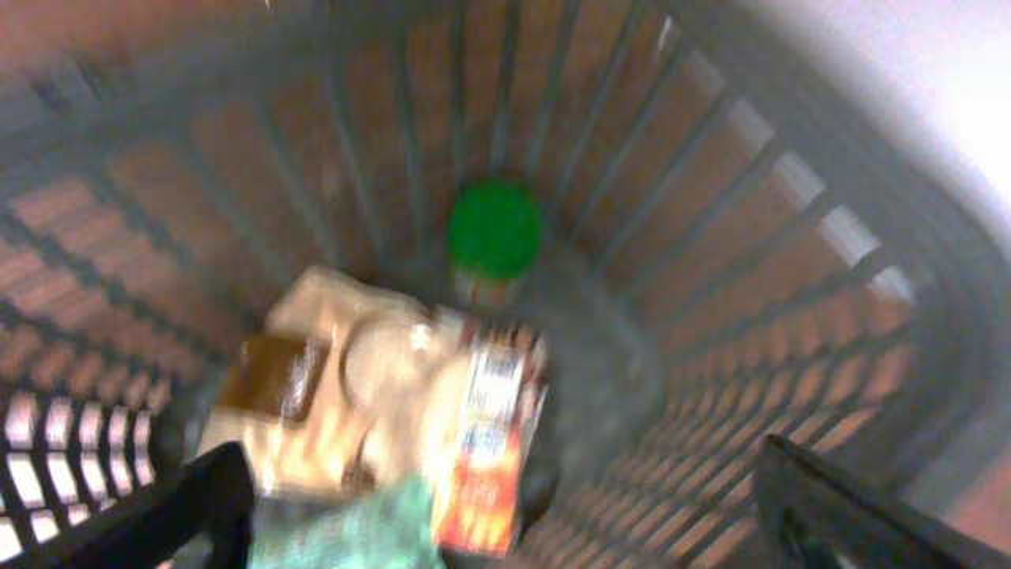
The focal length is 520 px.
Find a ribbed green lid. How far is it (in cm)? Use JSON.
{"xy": [496, 226], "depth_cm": 36.9}
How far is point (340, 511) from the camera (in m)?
0.364
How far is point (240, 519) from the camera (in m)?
0.090
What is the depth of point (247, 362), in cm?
37.2
